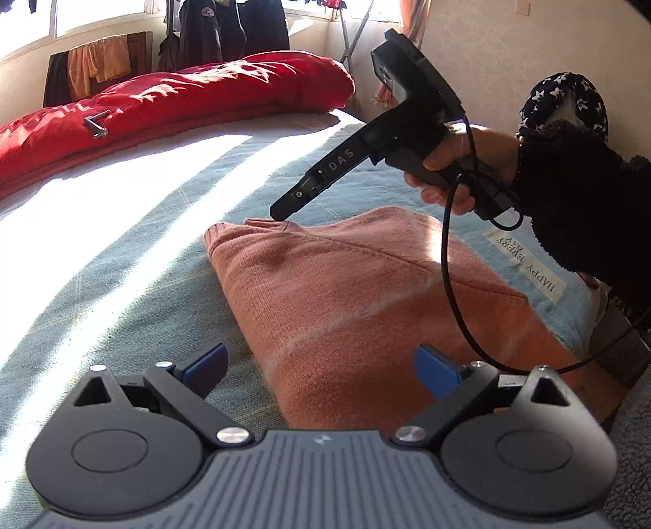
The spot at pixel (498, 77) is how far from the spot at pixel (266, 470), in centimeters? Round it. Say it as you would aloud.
One hundred seventy-eight centimetres
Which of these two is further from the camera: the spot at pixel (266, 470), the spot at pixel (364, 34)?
The spot at pixel (364, 34)
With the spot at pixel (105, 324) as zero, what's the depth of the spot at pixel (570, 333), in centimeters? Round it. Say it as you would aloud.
Seven centimetres
